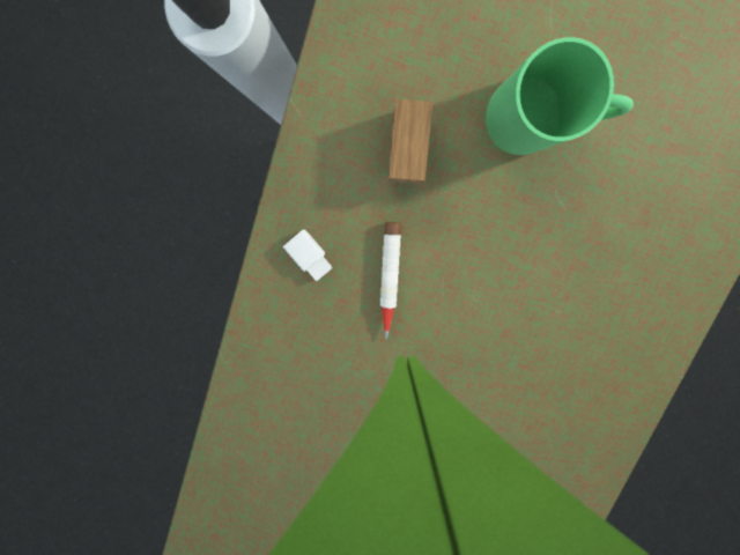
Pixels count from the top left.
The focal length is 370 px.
If you want to line up with the block at (409, 141), is it a left or a right move? right
I'm teleoperating. How do I nudge the gripper in its own frame to get to the mug at (554, 97), in centimetres? right 17.8 cm, then up 17.0 cm, then forward 30.2 cm
gripper-frame offset to the plug at (308, 254), in centimetres? left 8.4 cm, then up 0.6 cm, then forward 29.4 cm
For a student exercise: find the displacement, in the gripper frame, from the fingertips to the point at (666, 180). Measure in centimetres. right 30.8 cm, then up 8.6 cm, then forward 30.5 cm
